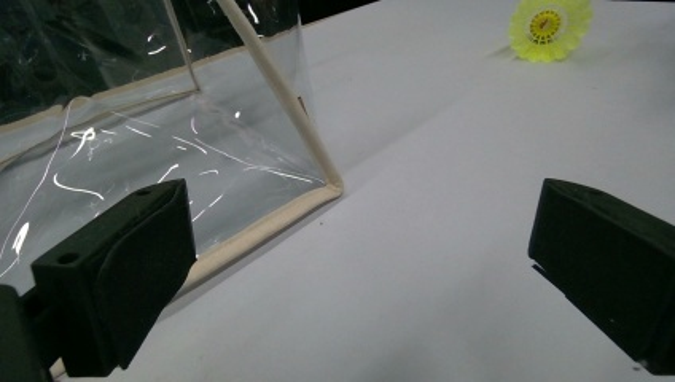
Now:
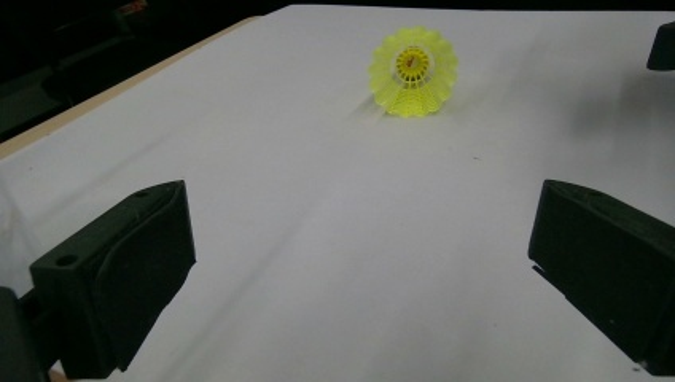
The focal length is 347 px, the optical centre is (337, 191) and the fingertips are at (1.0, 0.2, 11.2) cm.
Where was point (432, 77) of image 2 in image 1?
[562, 35]
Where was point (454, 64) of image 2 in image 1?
[588, 18]
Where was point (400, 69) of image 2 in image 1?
[532, 29]
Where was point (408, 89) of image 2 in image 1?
[537, 45]
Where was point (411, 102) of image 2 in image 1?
[540, 52]
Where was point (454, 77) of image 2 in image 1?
[586, 29]
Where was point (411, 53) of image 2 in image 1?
[546, 15]
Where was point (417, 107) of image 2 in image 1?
[545, 55]
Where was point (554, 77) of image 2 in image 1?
out of view
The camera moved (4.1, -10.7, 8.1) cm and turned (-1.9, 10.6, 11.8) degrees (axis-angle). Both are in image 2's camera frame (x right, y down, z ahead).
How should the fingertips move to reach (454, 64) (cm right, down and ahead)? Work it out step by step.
In image 1: (588, 18)
Lens distortion: small
With the camera's turn undone = (588, 18) rotated by (1.9, -10.6, -11.8) degrees = (468, -17)
Shift in y = -17 - 64 = -81 px
Pixels from centre = -17 - 191 = -208 px
Depth = (focal length × move down - pixels from centre × move ahead) / shift = (347 × (-10.7) - (-208) × 8.1) / (-81) = (-3712.9 - (-1684.8)) / (-81) = -2028.1 / (-81) = 25.0 cm
Right of the camera = (x - centre x) × depth / focal length = (454 - 337) × 25.0 / 347 = 8.4 cm
Down from the camera = (y - centre y) × depth / focal length = (64 - 191) × 25.0 / 347 = -9.1 cm
Offset = (right, down, depth) - fingertips = (8.4, -9.1, 25.0) - (1.0, 0.2, 11.2) = (7.4, -9.3, 13.8) cm
Between the fingers? no
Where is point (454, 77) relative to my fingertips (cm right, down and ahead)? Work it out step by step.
In image 1: (586, 29)
Lens distortion: small
With the camera's turn undone = (586, 29) rotated by (1.9, -10.6, -11.8) degrees = (468, -6)
Shift in y = -6 - 77 = -83 px
Pixels from centre = -6 - 191 = -197 px
Depth = (focal length × move down - pixels from centre × move ahead) / shift = (347 × (-10.7) - (-197) × 8.1) / (-83) = (-3712.9 - (-1595.7)) / (-83) = -2117.2 / (-83) = 25.5 cm
Right of the camera = (x - centre x) × depth / focal length = (454 - 337) × 25.5 / 347 = 8.6 cm
Down from the camera = (y - centre y) × depth / focal length = (77 - 191) × 25.5 / 347 = -8.4 cm
Offset = (right, down, depth) - fingertips = (8.6, -8.4, 25.5) - (1.0, 0.2, 11.2) = (7.6, -8.6, 14.3) cm
Between the fingers? no
